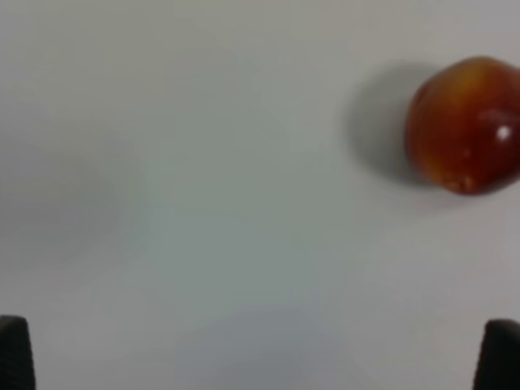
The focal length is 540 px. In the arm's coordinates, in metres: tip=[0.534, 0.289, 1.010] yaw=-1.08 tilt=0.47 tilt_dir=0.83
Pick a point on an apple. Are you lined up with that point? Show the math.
Apple: at (462, 120)
Where the gripper would land: (302, 276)
Offset right in the picture ≈ 0.086 m
Offset up in the picture ≈ 0.085 m
Picture right, in the arm's axes = (cos(yaw), sin(yaw)) = (cos(-1.08), sin(-1.08)) = (0.471, -0.882)
Picture up, in the arm's axes = (-sin(yaw), cos(yaw)) = (0.882, 0.471)
Move = offset right × picture right + offset up × picture up = 0.086 × (0.471, -0.882) + 0.085 × (0.882, 0.471) = (0.115, -0.036) m
Goal = tip + move = (0.534, 0.289) + (0.115, -0.036) = (0.649, 0.253) m
Distance to move = √(0.115² + (-0.036)²) = 0.121 m
Lined up (within 0.02 m)? 0.121 ≥ 0.02, so no
